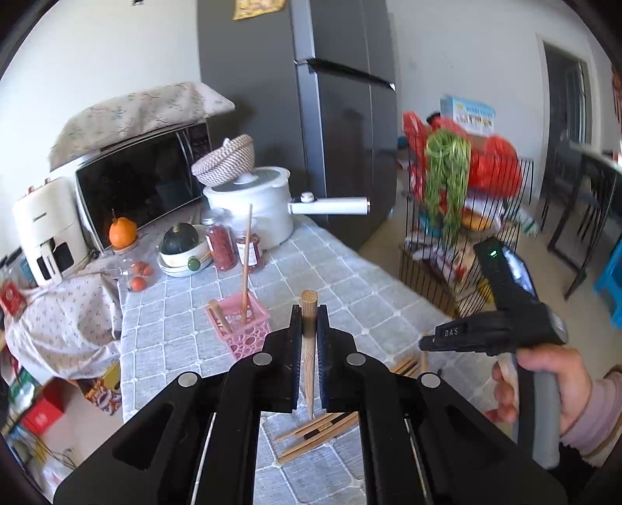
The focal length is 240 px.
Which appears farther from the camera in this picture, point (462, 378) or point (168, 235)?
point (168, 235)

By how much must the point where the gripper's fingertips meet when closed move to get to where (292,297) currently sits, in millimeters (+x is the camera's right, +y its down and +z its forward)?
(-38, 54, 355)

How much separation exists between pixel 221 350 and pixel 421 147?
648 millimetres

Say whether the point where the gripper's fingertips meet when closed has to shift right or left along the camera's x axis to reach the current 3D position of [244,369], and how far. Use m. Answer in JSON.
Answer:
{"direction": "left", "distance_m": 0.021}

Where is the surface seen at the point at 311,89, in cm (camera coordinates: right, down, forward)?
(0.2, -48.4, 58.3)

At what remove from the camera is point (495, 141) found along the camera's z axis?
0.383 metres

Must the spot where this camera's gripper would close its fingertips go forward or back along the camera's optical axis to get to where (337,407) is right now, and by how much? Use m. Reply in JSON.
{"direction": "back", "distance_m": 0.064}

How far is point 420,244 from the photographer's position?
0.682 metres

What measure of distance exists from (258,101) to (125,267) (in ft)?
2.242

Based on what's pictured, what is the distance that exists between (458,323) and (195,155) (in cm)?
78.0

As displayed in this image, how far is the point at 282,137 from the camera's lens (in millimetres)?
735

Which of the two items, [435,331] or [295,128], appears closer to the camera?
[435,331]

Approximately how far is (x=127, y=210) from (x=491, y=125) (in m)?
1.498

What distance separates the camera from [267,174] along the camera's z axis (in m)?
0.628

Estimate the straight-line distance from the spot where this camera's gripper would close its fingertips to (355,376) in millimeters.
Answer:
60

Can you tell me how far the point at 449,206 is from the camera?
0.448m

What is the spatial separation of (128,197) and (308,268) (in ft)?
1.786

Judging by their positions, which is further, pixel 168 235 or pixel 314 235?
pixel 314 235

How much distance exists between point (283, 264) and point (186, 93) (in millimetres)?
596

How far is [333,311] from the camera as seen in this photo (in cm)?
44.2

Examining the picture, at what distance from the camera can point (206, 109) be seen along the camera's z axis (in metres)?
0.593

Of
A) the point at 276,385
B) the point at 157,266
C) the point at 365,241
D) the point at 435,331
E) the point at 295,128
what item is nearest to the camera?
the point at 276,385

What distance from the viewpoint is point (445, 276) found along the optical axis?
0.586m

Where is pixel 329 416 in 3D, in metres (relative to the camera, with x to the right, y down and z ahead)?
(0.025, 0.219, 0.270)

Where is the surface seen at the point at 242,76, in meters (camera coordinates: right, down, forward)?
(-0.249, -0.652, 0.675)

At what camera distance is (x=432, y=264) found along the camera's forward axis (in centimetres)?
63.7

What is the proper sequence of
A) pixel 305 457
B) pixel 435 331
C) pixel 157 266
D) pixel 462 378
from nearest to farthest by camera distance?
1. pixel 435 331
2. pixel 305 457
3. pixel 462 378
4. pixel 157 266
